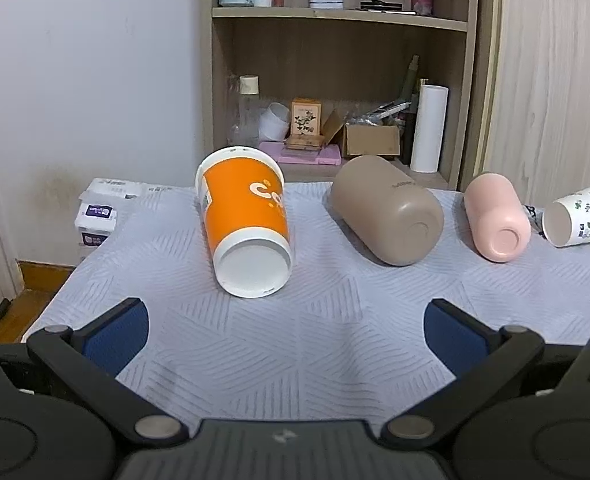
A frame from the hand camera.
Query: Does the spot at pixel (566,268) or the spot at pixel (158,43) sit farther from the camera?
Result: the spot at pixel (158,43)
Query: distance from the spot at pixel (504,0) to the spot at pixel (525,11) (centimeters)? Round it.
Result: 4 cm
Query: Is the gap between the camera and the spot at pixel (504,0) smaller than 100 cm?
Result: yes
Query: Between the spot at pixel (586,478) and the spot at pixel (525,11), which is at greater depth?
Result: the spot at pixel (525,11)
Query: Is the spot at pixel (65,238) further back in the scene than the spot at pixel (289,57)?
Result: yes
